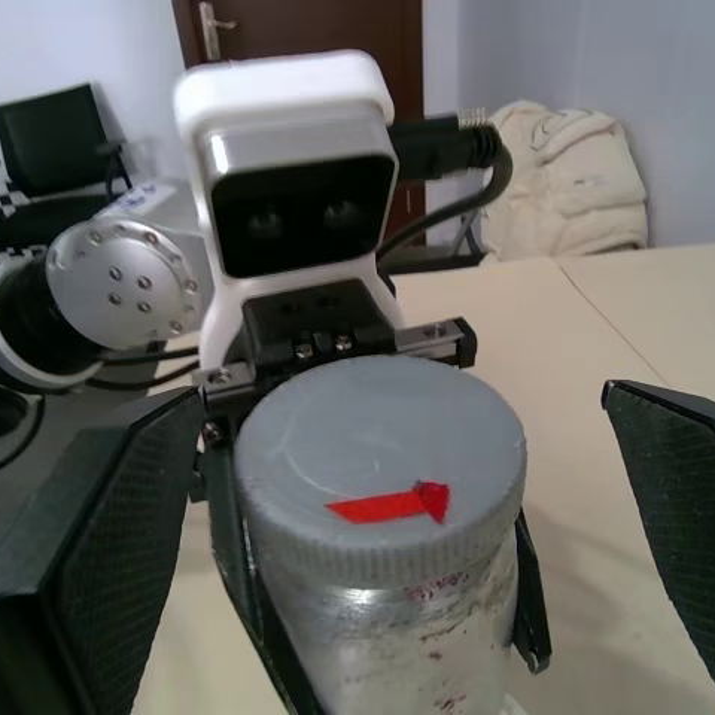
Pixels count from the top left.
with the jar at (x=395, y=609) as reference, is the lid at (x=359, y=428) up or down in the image up
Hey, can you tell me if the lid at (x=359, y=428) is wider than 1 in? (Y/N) Y
